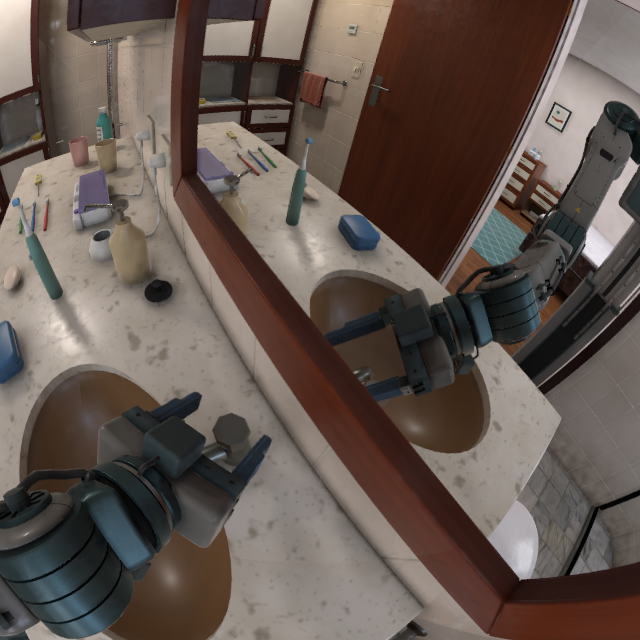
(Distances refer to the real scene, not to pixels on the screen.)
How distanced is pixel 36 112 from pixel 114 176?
1.544 metres

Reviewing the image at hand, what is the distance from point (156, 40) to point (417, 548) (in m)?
0.866

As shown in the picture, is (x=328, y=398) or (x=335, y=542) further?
(x=335, y=542)

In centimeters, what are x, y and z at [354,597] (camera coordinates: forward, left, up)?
(26.4, -4.1, -33.2)

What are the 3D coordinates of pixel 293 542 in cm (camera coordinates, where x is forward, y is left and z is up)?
(30.1, 3.1, -26.4)

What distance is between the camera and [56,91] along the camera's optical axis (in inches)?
43.75

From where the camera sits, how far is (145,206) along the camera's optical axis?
65.3 cm

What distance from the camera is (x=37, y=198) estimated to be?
610 millimetres

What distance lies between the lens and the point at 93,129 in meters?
1.512

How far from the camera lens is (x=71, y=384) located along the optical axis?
1.245ft

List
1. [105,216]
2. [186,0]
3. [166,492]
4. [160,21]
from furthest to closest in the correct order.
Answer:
[105,216], [160,21], [186,0], [166,492]

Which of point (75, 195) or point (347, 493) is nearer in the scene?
point (347, 493)

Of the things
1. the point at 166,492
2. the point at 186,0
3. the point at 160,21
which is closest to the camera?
the point at 166,492

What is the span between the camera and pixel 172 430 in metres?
0.188

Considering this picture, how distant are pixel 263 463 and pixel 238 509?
0.069 metres

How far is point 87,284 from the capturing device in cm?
46.9

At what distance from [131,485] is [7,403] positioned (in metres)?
0.406

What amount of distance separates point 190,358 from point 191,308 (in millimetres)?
99

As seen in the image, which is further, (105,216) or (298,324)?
(105,216)

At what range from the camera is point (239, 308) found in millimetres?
317

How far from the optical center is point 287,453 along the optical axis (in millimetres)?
375

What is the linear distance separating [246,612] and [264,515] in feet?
0.423

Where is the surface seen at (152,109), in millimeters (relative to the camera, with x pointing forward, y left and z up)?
(517, 380, 477)
